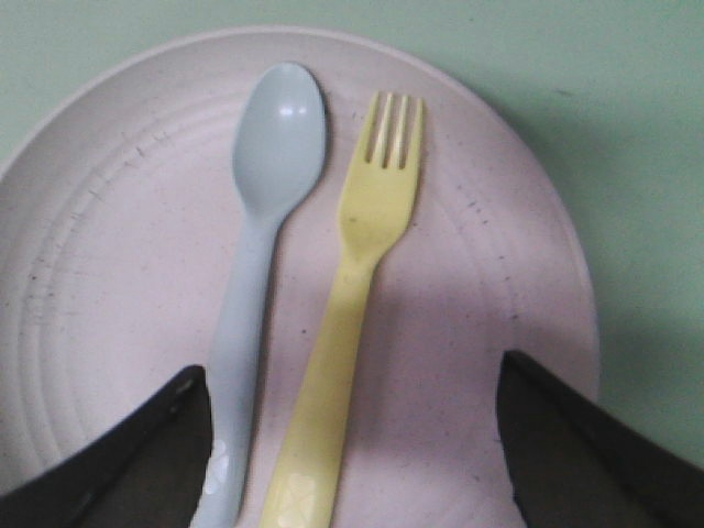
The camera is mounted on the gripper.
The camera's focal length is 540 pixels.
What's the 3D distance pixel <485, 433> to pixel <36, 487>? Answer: roughly 14.0 cm
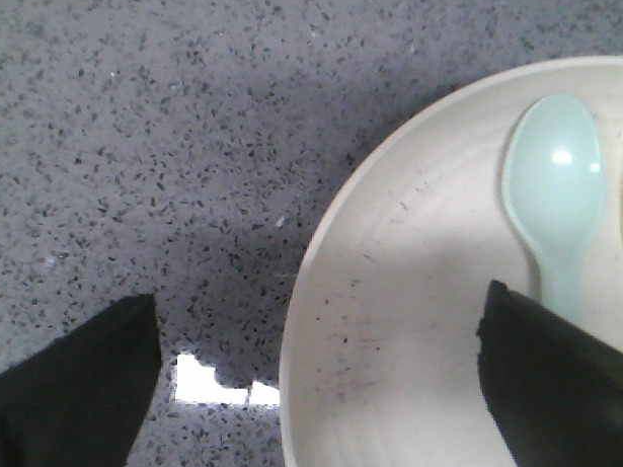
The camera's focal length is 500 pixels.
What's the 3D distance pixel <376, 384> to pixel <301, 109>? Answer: roughly 10.0 cm
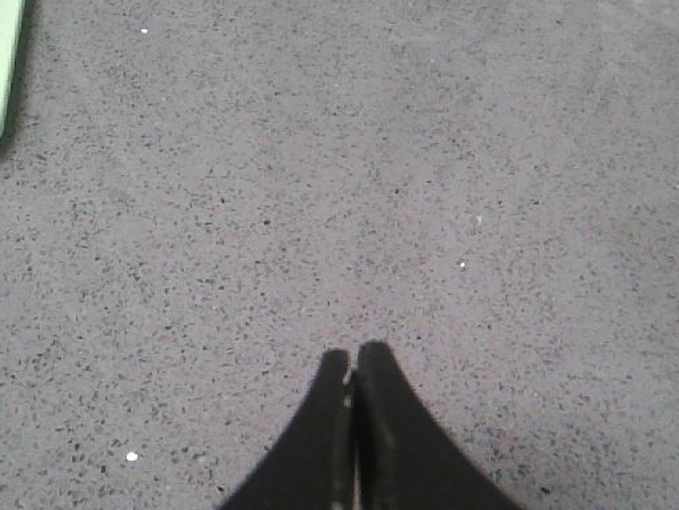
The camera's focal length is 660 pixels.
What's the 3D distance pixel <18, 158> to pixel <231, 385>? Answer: roughly 17.3 cm
